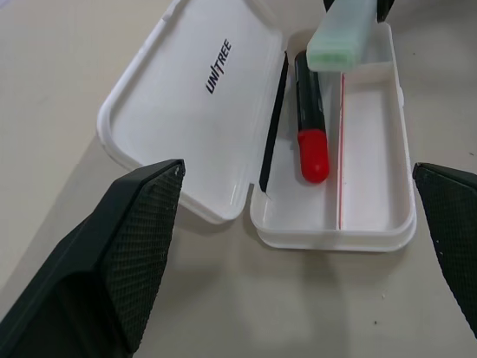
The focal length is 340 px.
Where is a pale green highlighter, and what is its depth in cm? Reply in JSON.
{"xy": [336, 48], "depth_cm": 17.1}
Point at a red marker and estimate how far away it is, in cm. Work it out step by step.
Pixel: (313, 140)
Opposite edges: (297, 118), (323, 116)
Size in pixels = sqrt((323 - 297)^2 + (118 - 116)^2) = 26 px
Physical size: about 1.8 cm
Depth = focal length * physical size / size in pixels = 340 * 1.8 / 26 = 23.5 cm
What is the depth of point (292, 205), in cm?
20.5
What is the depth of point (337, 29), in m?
0.182
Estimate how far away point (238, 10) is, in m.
0.256
